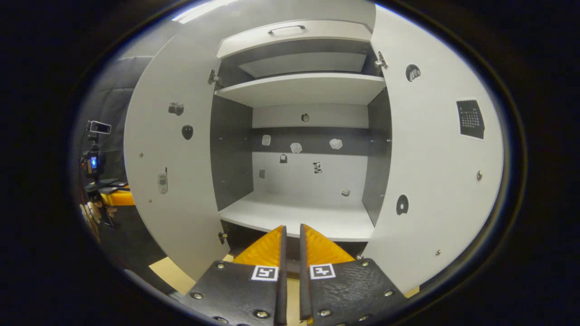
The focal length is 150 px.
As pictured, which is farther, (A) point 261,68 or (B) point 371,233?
(A) point 261,68

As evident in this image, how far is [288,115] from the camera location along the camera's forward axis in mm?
467

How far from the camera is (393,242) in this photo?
0.444ft

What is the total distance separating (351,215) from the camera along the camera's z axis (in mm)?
341

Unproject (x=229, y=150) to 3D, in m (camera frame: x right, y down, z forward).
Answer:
(-0.179, -0.053, 0.396)

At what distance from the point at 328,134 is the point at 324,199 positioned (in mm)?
239

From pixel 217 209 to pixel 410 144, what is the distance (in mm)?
439

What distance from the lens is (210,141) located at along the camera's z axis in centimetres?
32.1

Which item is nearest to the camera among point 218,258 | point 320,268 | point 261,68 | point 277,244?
point 320,268

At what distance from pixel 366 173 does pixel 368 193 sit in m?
0.077

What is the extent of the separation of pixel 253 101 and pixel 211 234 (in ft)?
1.509

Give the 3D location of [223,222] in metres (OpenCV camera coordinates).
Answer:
(-0.191, 0.177, 0.351)

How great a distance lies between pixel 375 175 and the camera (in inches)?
12.54

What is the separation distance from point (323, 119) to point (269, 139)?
199mm

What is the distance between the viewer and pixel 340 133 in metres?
0.424

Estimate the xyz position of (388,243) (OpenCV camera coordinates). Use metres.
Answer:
(0.143, 0.129, 0.149)

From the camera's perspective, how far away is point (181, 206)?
22.8cm

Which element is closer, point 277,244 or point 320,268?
point 320,268

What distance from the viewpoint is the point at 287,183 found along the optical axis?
0.501 m

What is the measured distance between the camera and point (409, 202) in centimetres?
12.6

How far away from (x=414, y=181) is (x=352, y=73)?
1.576 feet

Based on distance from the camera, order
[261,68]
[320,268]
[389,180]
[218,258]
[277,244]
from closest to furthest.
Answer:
[320,268] < [277,244] < [389,180] < [218,258] < [261,68]

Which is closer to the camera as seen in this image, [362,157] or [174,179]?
[174,179]
